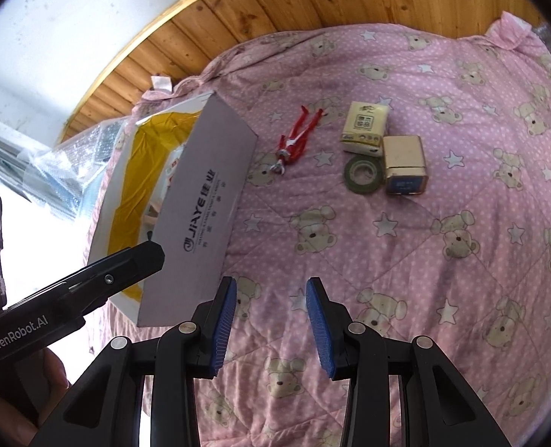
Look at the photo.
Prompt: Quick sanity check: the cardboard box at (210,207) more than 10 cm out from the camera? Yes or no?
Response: Yes.

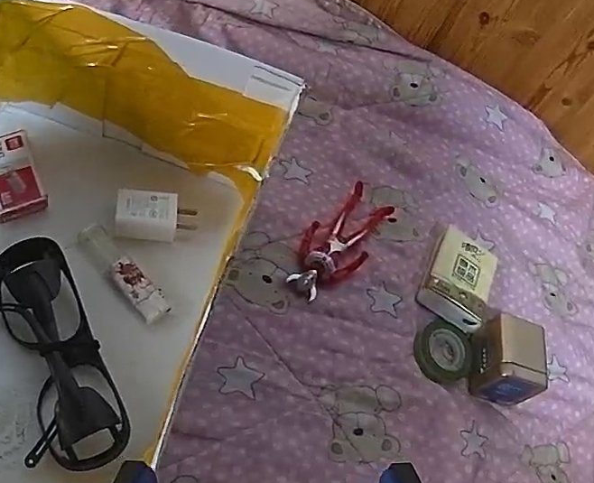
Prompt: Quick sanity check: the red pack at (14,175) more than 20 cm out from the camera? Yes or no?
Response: Yes.

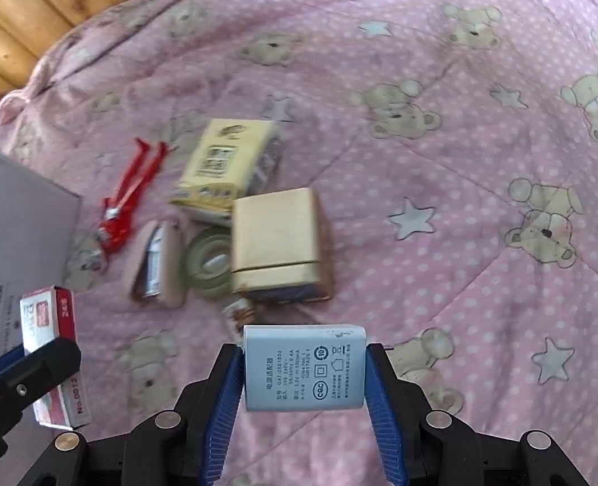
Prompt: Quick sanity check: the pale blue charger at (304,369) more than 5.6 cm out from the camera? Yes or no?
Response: Yes.

